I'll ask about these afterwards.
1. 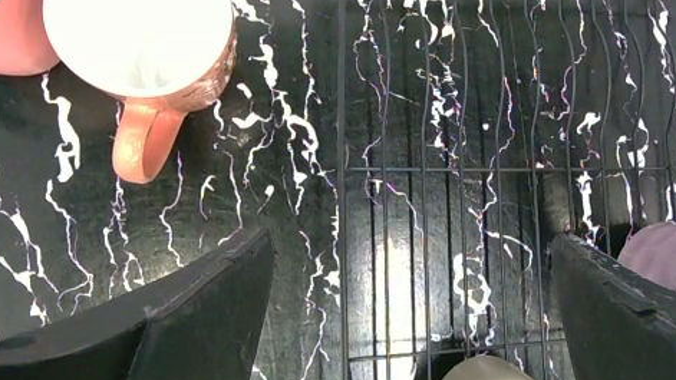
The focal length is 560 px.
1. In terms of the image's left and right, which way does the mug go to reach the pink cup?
Left.
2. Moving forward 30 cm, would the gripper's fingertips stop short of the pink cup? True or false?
False.
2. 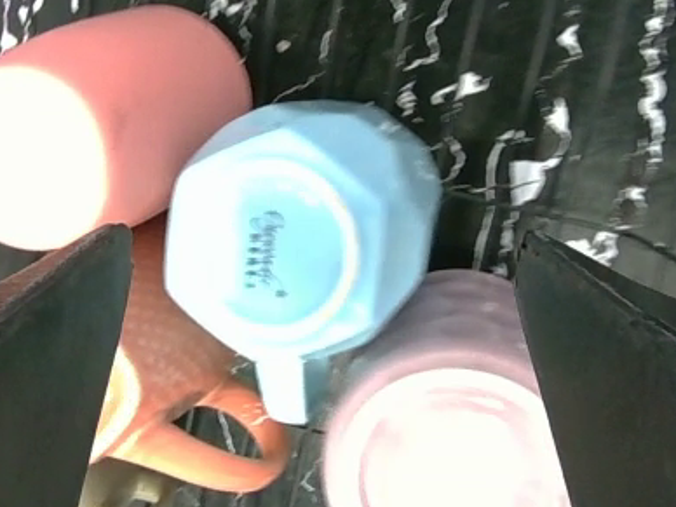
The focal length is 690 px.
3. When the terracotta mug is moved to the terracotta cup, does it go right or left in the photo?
Left.
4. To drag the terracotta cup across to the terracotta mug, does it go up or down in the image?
Down.
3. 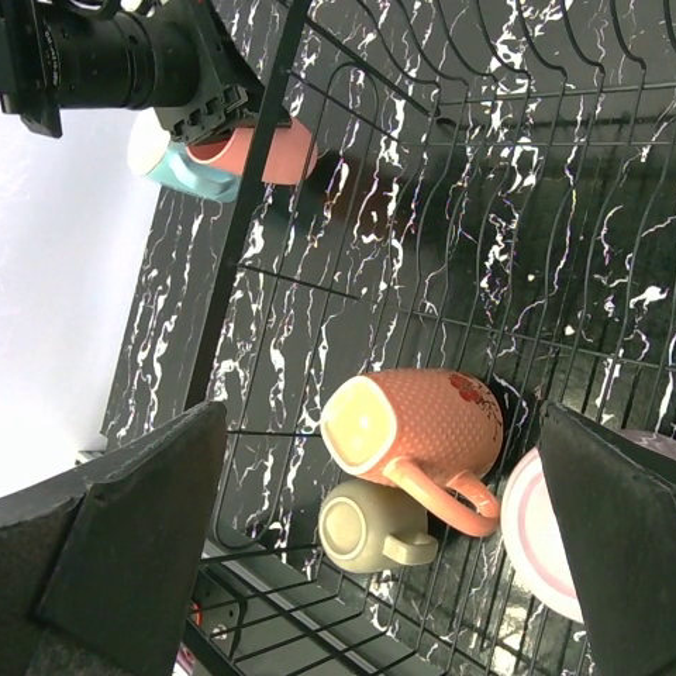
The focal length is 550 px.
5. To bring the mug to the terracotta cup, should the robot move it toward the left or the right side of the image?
Left.
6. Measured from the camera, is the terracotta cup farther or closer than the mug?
Farther.
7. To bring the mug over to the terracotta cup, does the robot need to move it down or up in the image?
Up.
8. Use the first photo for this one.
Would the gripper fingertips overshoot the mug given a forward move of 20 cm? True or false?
True.
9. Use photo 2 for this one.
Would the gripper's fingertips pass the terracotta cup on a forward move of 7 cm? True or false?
True.
